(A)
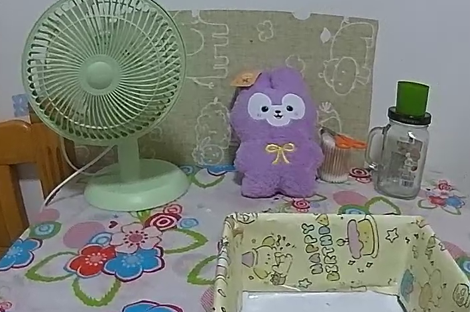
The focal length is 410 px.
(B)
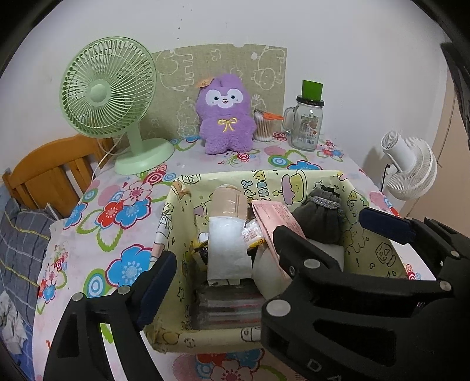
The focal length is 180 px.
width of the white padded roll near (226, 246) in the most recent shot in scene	3.2 cm
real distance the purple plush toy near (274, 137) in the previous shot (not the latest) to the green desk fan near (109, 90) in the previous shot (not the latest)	25.9 cm
